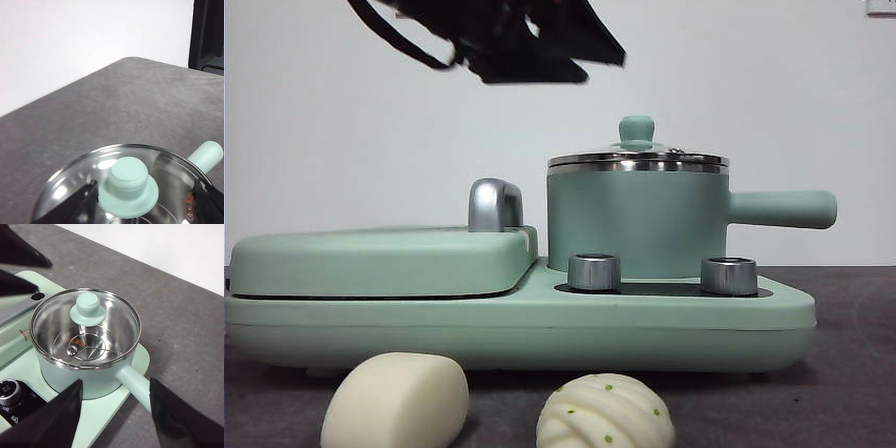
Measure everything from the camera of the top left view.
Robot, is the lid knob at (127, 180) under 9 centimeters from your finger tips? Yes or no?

yes

